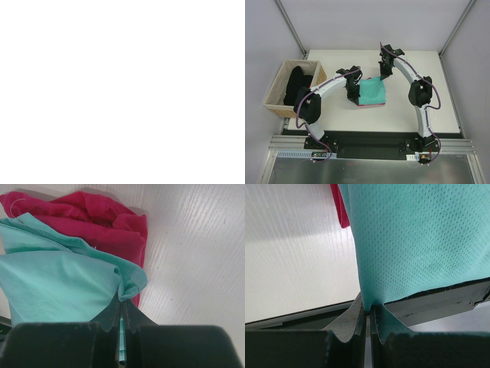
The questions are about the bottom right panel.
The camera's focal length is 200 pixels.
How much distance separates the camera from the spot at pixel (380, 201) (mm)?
91
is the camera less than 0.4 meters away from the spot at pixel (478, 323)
no
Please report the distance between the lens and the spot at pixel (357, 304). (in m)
0.115
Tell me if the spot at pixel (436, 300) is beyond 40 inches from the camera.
no
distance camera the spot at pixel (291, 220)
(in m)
0.171
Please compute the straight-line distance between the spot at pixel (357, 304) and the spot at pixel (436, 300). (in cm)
30.5
